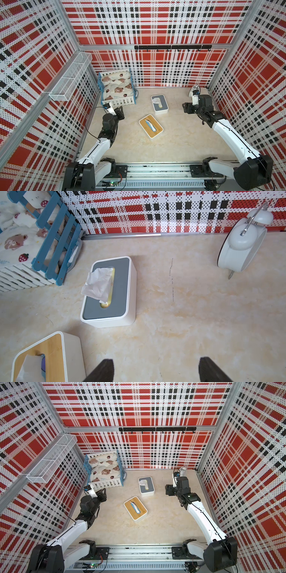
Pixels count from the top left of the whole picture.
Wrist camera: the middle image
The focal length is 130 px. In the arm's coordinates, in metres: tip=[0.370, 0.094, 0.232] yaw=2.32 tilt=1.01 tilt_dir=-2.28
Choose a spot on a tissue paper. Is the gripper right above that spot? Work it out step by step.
Tissue paper: at (30, 380)
Going straight down, the gripper lands at: (170, 373)
Error right in the image ≈ -0.265 m
Error up in the image ≈ -0.015 m
Image right, in the arm's axes = (cos(yaw), sin(yaw)) = (cos(2.32), sin(2.32)) = (-0.681, 0.732)
Image up, in the arm's axes = (-sin(yaw), cos(yaw)) = (-0.732, -0.681)
Move = error right × image right + error up × image up = -0.265 × (-0.681, 0.732) + (-0.015) × (-0.732, -0.681) = (0.191, -0.184) m
Target = tip + move = (0.370, 0.094) + (0.191, -0.184) = (0.561, -0.090) m
Length of the move = √(0.191² + (-0.184)²) = 0.265 m
Lined up (within 0.02 m)? 0.265 ≥ 0.02, so no
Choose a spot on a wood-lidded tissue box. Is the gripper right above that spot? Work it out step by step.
Wood-lidded tissue box: at (57, 360)
Going straight down, the gripper lands at: (170, 373)
Error right in the image ≈ -0.240 m
Error up in the image ≈ 0.020 m
Image right, in the arm's axes = (cos(yaw), sin(yaw)) = (cos(2.32), sin(2.32)) = (-0.681, 0.732)
Image up, in the arm's axes = (-sin(yaw), cos(yaw)) = (-0.732, -0.681)
Move = error right × image right + error up × image up = -0.240 × (-0.681, 0.732) + 0.020 × (-0.732, -0.681) = (0.149, -0.189) m
Target = tip + move = (0.370, 0.094) + (0.149, -0.189) = (0.519, -0.095) m
Length of the move = √(0.149² + (-0.189)²) = 0.241 m
Lined up (within 0.02 m)? 0.241 ≥ 0.02, so no
